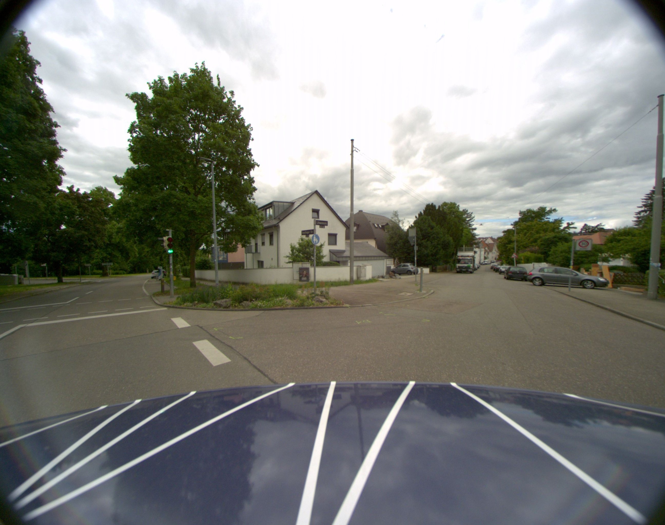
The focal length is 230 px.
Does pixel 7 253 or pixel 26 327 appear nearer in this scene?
pixel 26 327

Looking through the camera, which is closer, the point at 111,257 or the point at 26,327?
the point at 26,327

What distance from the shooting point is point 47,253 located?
1081 inches

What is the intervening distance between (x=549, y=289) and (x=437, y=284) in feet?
23.0

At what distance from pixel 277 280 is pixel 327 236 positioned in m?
10.6

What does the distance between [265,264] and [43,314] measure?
57.2ft

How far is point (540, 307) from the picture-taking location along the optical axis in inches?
334

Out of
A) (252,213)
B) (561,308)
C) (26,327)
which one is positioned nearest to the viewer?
(26,327)

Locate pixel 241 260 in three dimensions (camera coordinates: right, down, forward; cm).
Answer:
(-1660, -76, 4192)

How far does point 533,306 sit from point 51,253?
47.2m

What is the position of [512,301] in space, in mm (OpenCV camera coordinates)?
(7373, 1510, 9620)

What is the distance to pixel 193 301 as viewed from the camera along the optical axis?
8.75 meters

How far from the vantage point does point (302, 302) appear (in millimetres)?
8598

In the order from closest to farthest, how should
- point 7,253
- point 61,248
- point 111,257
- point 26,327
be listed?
point 26,327, point 7,253, point 61,248, point 111,257

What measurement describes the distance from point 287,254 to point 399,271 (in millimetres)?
14951

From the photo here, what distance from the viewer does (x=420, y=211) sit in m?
43.4

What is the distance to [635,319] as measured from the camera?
6.87 meters

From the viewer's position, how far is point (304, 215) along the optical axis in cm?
2337

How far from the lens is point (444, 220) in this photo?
4111 centimetres

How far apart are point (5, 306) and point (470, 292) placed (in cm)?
2469

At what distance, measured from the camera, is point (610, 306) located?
900 cm

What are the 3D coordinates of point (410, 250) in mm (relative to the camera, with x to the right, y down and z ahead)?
(11488, -2214, 34908)
